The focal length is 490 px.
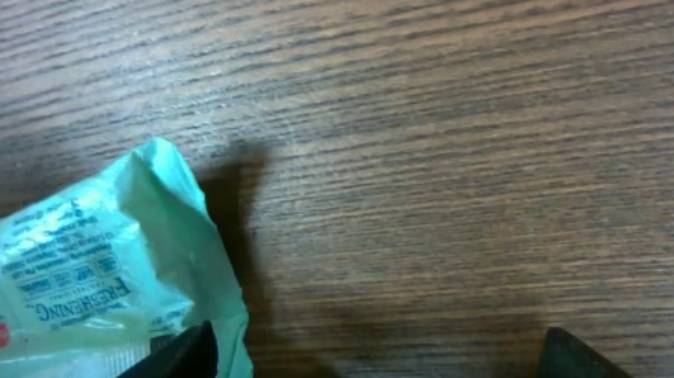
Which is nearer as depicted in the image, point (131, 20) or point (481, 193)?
point (481, 193)

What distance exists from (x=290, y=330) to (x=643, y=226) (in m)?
0.08

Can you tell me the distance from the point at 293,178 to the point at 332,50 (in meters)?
0.03

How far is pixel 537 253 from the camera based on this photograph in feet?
0.31

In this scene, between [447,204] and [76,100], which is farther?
[76,100]

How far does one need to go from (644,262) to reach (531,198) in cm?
2.4

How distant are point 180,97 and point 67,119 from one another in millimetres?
34

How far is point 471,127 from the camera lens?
9.7 cm

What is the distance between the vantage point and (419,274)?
103 mm

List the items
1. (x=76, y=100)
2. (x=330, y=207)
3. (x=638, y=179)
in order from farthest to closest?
1. (x=76, y=100)
2. (x=330, y=207)
3. (x=638, y=179)

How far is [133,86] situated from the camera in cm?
12.3

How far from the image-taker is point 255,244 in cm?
11.5

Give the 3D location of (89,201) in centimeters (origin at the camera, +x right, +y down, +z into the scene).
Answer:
(-4.6, 0.2, 9.6)

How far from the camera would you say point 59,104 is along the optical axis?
13.1cm

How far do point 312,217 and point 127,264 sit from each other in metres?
0.04

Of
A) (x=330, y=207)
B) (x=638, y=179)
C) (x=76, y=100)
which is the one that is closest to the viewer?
(x=638, y=179)

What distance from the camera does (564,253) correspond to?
0.305 ft

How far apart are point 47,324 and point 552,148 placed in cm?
10.6

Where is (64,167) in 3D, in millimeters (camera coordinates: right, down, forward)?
(-70, -6, 132)

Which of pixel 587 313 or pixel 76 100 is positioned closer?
pixel 587 313

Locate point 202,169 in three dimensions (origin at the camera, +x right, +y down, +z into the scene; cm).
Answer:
(-3.1, -0.5, 11.8)

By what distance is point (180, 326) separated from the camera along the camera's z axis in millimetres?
96

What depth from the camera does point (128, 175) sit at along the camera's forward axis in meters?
0.10
